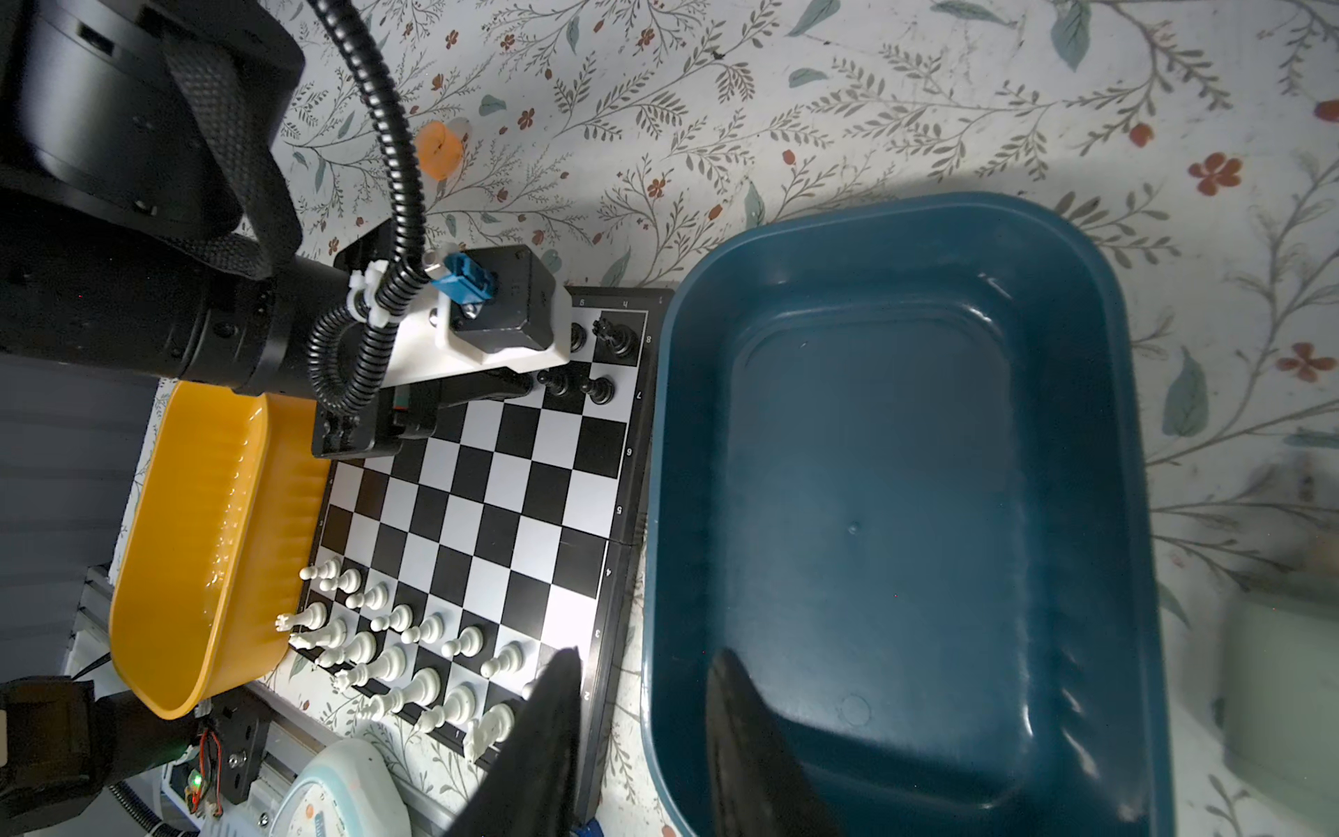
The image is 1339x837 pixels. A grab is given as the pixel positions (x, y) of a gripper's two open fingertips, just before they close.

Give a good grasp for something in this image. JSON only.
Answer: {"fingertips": [[476, 714], [517, 739]]}

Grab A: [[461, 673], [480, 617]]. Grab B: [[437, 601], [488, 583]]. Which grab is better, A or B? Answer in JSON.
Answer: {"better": "A", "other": "misses"}

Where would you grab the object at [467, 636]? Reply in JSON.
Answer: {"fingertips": [[464, 601], [474, 684]]}

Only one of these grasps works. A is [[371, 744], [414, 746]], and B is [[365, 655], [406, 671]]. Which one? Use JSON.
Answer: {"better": "B", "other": "misses"}

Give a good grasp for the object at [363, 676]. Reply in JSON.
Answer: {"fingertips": [[379, 694], [394, 638]]}

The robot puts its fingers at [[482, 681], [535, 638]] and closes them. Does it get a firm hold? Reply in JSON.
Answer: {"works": true}

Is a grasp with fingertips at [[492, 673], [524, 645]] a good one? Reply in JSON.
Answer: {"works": true}

